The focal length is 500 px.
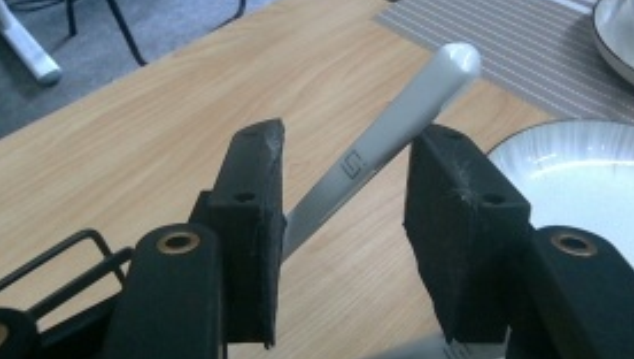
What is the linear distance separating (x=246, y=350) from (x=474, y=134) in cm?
22.7

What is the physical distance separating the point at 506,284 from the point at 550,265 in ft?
0.041

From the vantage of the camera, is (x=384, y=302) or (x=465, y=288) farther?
(x=384, y=302)

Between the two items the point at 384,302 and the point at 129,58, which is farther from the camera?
the point at 129,58

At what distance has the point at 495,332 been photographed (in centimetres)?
8.4

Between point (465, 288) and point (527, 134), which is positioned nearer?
point (465, 288)

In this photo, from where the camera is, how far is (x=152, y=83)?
17.06 inches

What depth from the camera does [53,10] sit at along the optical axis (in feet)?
5.566

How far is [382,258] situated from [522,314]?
0.244 meters

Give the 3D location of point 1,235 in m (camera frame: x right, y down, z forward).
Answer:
(-0.216, 0.038, 0.335)

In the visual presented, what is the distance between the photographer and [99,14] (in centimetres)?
166.6

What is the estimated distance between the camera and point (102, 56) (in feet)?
4.973

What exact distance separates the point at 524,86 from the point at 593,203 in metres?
0.129

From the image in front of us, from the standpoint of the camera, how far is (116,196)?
0.355 metres

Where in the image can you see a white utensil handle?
(389,136)

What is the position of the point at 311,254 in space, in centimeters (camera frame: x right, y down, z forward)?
(-0.4, 4.7, 32.1)

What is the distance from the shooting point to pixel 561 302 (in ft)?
0.208

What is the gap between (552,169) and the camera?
336mm
